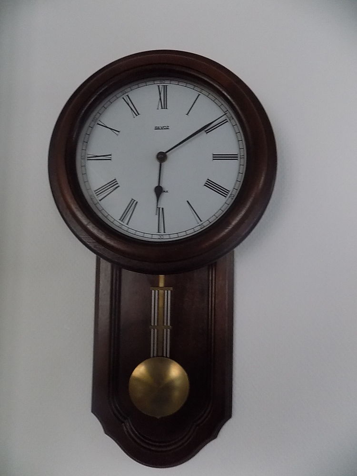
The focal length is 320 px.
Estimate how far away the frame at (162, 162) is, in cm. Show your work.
Endpoints: (48, 162), (277, 162)
Physical span ~ 32.9 cm
Span in pixels = 277 - 48 = 229 px
Distance = focal length * physical span / span in pixels = 320 * 32.9 / 229 = 46.0 cm
